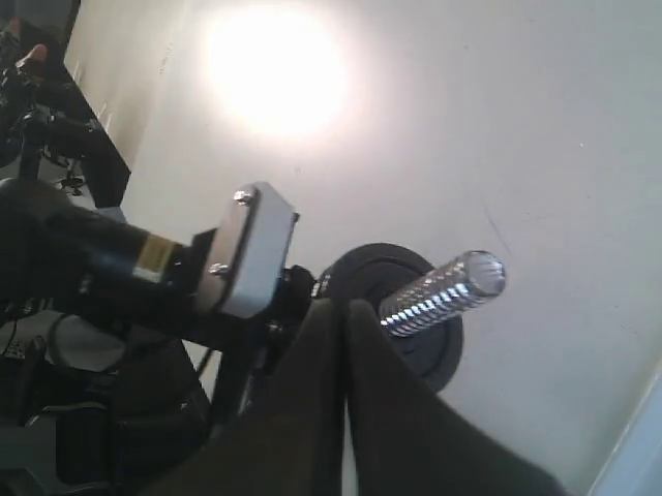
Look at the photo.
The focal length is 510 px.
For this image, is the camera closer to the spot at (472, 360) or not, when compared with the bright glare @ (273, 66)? Yes
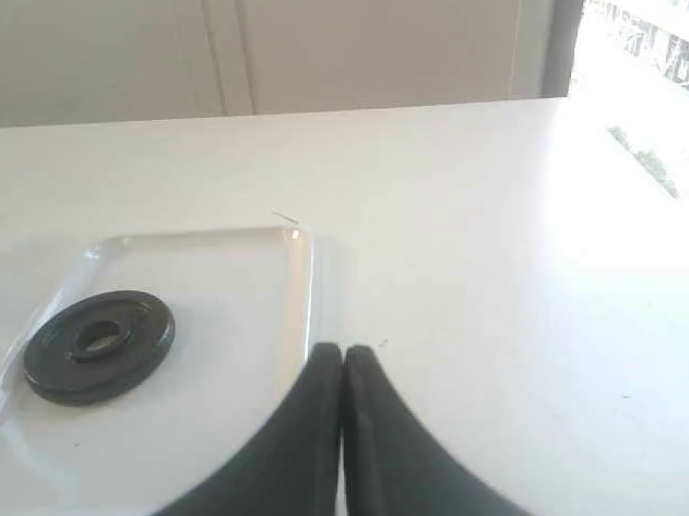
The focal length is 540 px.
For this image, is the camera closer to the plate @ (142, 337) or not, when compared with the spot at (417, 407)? No
